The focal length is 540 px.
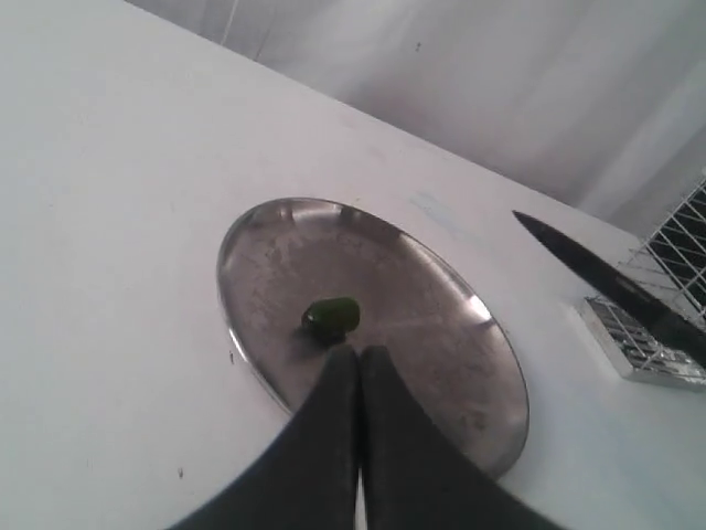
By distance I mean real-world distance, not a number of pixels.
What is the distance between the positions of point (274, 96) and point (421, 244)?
273 mm

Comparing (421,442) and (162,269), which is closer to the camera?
(421,442)

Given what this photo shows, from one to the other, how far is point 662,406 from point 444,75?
0.53 m

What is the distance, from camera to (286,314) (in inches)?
14.13

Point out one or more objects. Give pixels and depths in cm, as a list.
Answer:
- vegetable (332, 316): 35.5 cm

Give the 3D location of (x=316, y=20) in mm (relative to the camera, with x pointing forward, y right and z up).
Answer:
(743, -49, 299)

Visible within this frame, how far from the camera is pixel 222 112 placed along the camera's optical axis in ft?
1.78

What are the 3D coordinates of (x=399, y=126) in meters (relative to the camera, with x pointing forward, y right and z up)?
(0.865, 0.076, 0.182)

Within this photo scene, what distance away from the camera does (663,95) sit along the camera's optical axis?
0.90 meters

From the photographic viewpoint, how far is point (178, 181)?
0.41 meters

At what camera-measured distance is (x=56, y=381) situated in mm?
246

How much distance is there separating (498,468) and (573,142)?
725 millimetres

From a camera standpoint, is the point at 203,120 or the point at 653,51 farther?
the point at 653,51

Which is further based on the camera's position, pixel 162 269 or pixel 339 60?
pixel 339 60

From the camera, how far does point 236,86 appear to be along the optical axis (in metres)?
0.62

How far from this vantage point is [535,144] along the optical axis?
3.032 ft

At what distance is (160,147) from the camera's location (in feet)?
1.42

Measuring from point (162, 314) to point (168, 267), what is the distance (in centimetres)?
3.9
